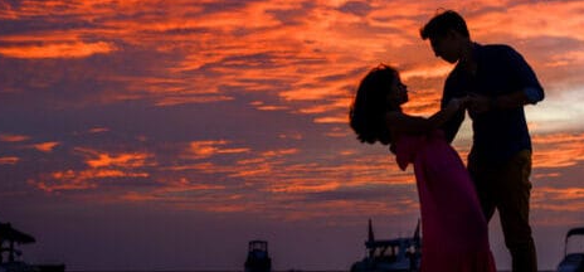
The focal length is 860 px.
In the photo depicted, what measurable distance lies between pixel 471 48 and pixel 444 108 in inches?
24.9

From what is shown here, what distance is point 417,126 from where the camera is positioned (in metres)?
5.34

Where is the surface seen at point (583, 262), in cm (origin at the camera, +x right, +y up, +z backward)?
(1952, -847, -5692)

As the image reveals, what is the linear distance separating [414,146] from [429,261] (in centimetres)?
73

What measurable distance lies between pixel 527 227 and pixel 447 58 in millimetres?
1225

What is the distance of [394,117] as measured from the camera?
5416mm

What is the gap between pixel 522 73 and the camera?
549 cm

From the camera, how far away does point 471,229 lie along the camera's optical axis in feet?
17.3

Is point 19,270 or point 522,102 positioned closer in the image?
point 522,102

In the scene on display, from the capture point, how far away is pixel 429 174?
5352 millimetres

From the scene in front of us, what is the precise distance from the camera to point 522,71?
5492 mm

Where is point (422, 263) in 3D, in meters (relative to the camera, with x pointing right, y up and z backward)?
(0.84, -0.83, -5.53)

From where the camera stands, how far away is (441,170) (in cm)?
531

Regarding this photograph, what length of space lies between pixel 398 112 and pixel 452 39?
0.64 meters

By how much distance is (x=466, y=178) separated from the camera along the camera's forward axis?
17.5 feet

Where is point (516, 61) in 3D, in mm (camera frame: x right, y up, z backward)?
(1447, 483, -5518)

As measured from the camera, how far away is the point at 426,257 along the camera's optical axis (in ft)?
17.9

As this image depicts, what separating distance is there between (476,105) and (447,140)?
0.36 metres

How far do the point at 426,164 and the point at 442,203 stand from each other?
265 millimetres

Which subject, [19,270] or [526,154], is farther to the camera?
[19,270]
